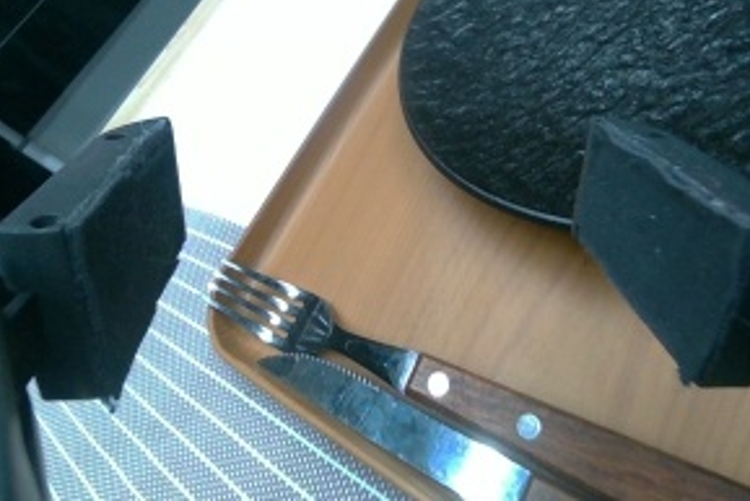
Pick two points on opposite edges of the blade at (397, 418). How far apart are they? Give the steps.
Actual span: about 1.4 cm
Edges: (381, 446), (406, 403)
Apparent span = sqrt((406 - 381)^2 + (446 - 403)^2) = 50 px
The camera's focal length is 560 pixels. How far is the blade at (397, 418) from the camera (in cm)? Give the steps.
Distance = focal length * actual span / apparent span = 560 * 1.4 / 50 = 15.7 cm
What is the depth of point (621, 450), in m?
0.126
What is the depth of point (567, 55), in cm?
19.9
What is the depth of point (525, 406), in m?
0.140
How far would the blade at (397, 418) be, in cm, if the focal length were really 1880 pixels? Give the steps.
Distance = focal length * actual span / apparent span = 1880 * 1.4 / 50 = 52.6 cm
